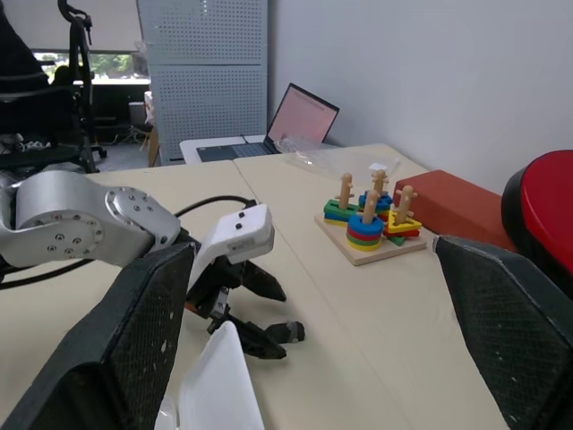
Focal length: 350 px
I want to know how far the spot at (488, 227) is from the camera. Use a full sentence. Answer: The spot at (488, 227) has a depth from the camera of 47.5 centimetres.
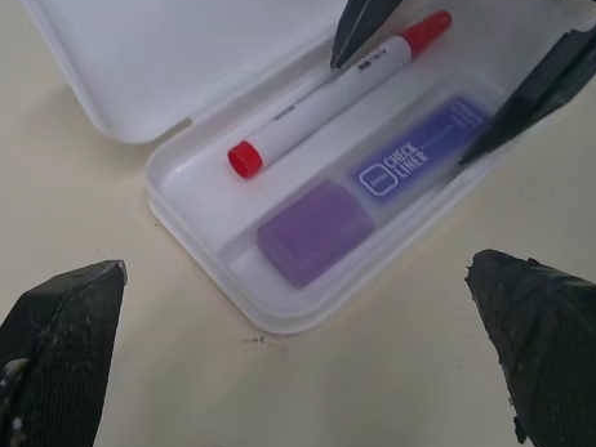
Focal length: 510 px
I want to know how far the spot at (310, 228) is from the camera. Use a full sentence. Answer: The spot at (310, 228) has a depth from the camera of 18.0 centimetres.
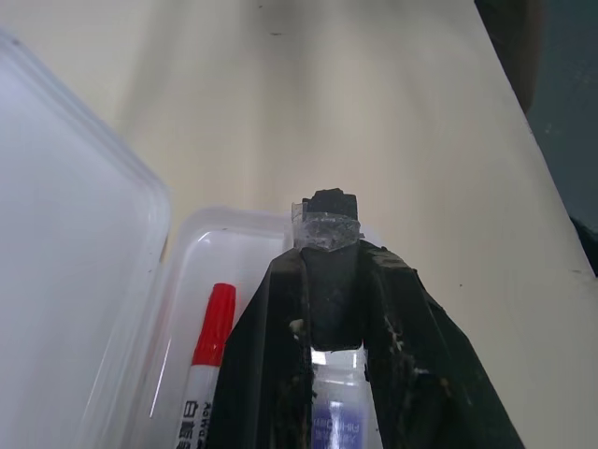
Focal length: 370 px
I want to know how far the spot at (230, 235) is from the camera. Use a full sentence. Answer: The spot at (230, 235) has a depth from the camera of 16.5 centimetres.
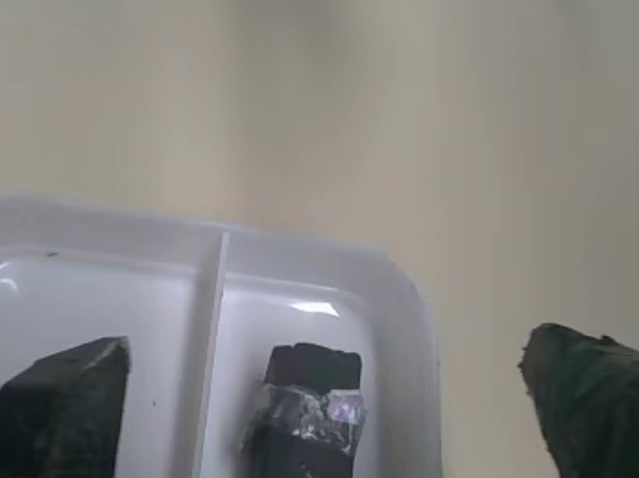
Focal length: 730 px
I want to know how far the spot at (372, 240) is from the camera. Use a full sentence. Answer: The spot at (372, 240) has a depth from the camera of 14.9 centimetres.
